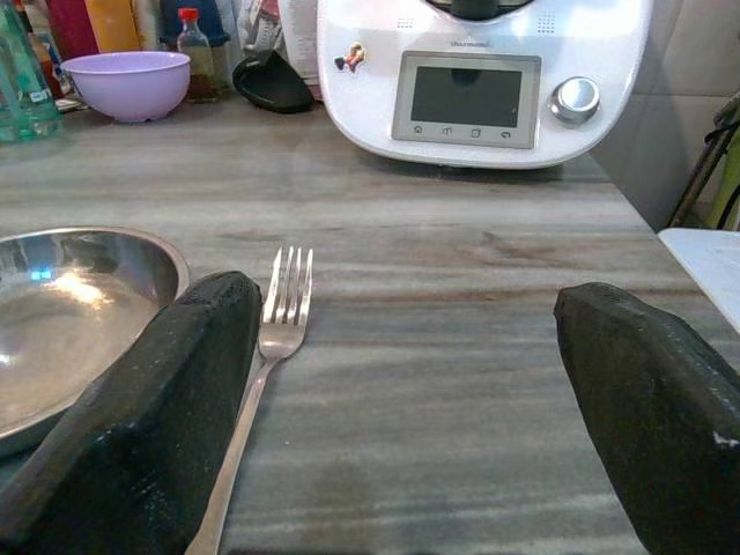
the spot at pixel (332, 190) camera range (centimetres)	39.1
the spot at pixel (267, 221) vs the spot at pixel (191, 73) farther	spot at pixel (191, 73)
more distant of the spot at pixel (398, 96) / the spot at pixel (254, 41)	spot at pixel (254, 41)
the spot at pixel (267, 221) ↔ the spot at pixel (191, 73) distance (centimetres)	39.3
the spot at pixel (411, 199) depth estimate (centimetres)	37.6
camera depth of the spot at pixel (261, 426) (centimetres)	18.8
